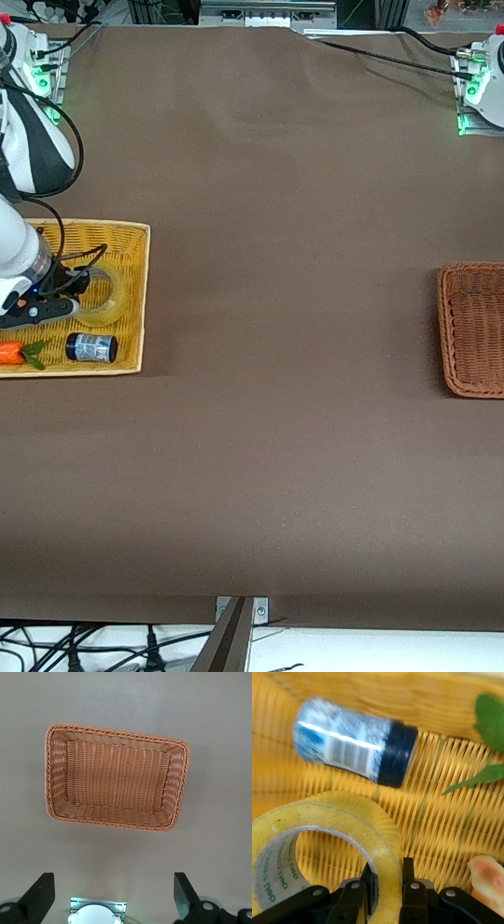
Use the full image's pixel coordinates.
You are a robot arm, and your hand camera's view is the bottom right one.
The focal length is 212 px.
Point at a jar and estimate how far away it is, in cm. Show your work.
Location: (356, 744)
Opposite edges: (294, 723), (411, 759)
Span in the image = √((411 - 294)² + (759 - 723)²) = 122 px
Real span ≈ 7.9 cm
Depth = focal length · real span / span in the image = 212 · 7.9 / 122 = 13.7 cm
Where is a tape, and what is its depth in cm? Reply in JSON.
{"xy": [338, 825], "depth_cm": 12.1}
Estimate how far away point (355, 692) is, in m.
0.146
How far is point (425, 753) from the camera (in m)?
0.184
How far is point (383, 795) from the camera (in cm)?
19.4
